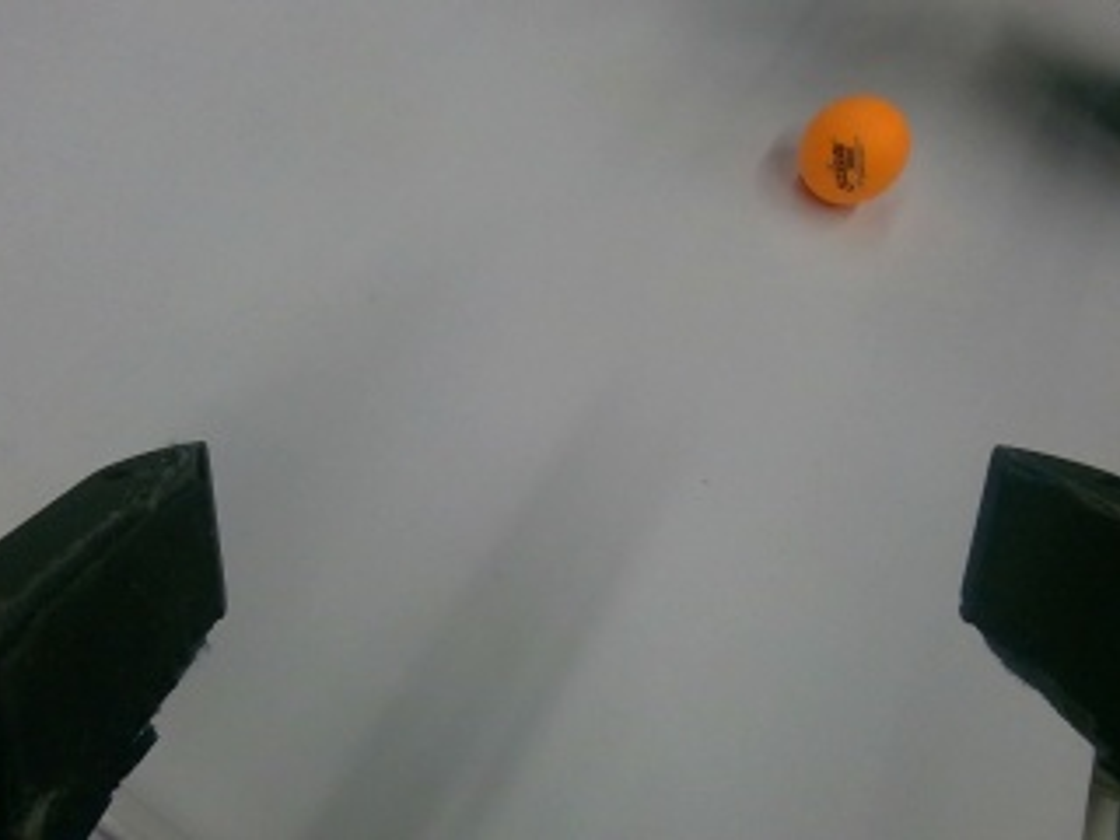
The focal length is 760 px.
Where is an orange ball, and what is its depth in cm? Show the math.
Pixel: (855, 138)
Edge pixels: (819, 115), (888, 184)
Size in the image = √((888 - 819)² + (184 - 115)²) = 98 px
True size ≈ 3.7 cm
Distance from the camera = focal length · true size / size in the image = 760 · 3.7 / 98 = 28.7 cm
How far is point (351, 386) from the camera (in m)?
0.246
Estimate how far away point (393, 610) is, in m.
0.215
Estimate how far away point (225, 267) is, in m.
0.263
